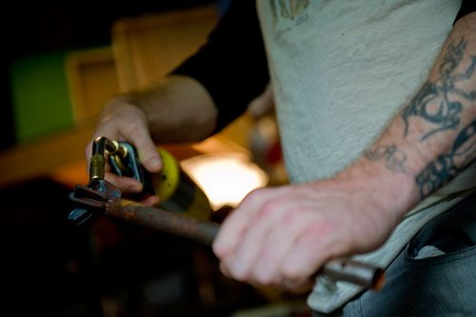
Jaw opening for the rusty metal rod?
A) 2.5 cm B) 1.4 cm

A

Along whichever side is longest, how long is the rusty metal rod?
A) 140.0 cm B) 54.5 cm C) 34.0 cm D) 87.4 cm

C

Could you estimate how far the rusty metal rod is from the camera?
A) 88.6 cm B) 42.6 cm C) 29.6 cm D) 61.5 cm

A

